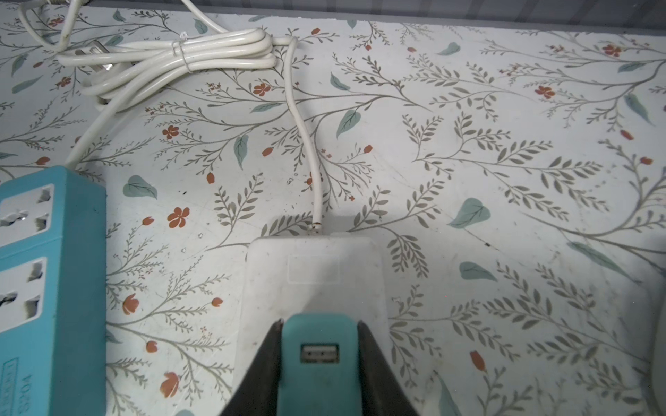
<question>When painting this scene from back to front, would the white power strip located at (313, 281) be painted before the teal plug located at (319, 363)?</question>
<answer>yes</answer>
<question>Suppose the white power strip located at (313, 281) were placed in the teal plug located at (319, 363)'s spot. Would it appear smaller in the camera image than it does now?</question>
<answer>no</answer>
